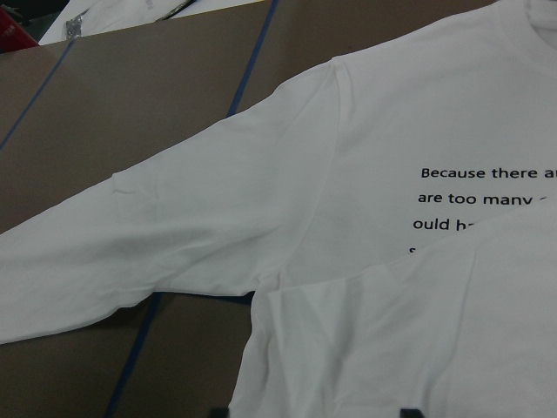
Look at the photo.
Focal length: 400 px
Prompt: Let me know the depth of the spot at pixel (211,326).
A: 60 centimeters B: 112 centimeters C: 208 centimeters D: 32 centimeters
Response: D: 32 centimeters

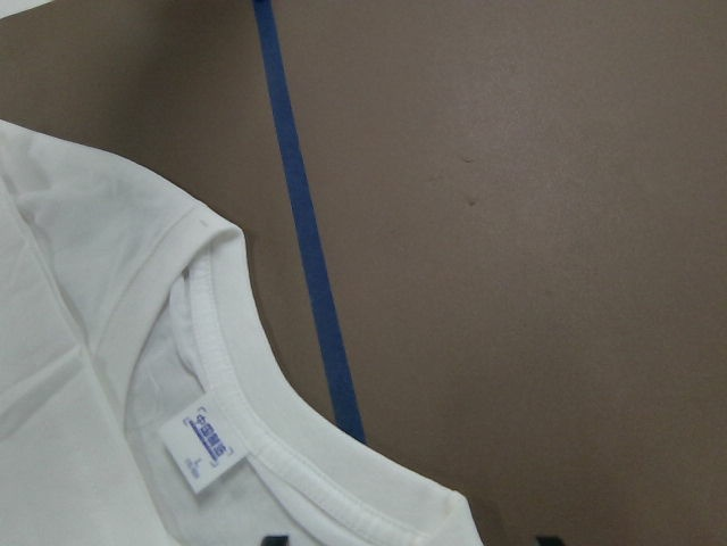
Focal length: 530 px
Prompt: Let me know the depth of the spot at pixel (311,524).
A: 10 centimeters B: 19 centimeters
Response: B: 19 centimeters

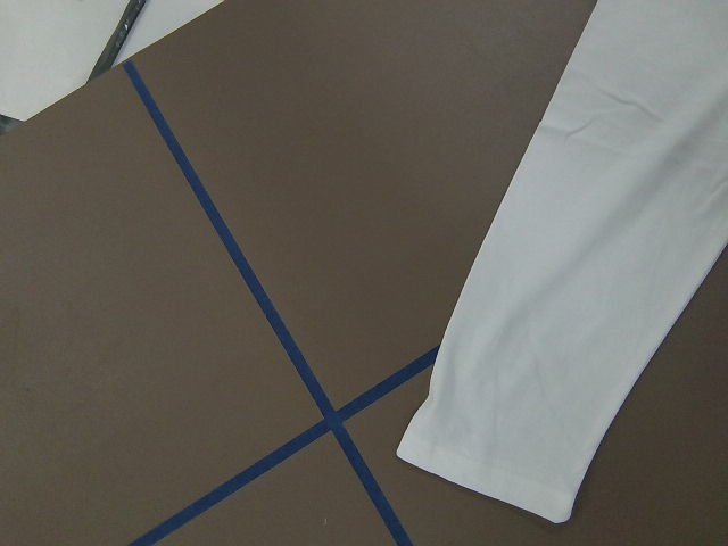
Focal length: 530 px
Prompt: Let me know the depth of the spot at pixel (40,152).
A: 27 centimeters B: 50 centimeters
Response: B: 50 centimeters

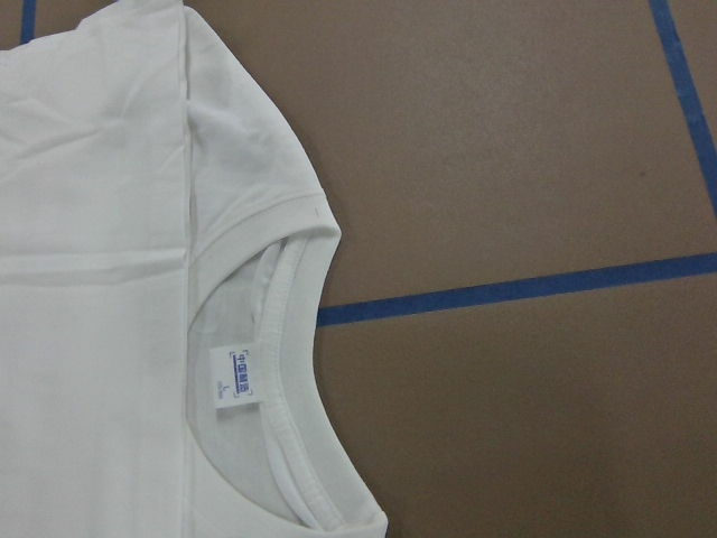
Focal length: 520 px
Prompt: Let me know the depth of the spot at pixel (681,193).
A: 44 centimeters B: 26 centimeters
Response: B: 26 centimeters

